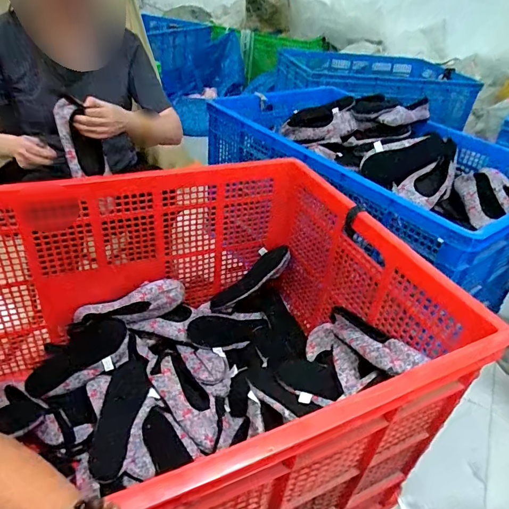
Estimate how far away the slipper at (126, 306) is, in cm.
99.3
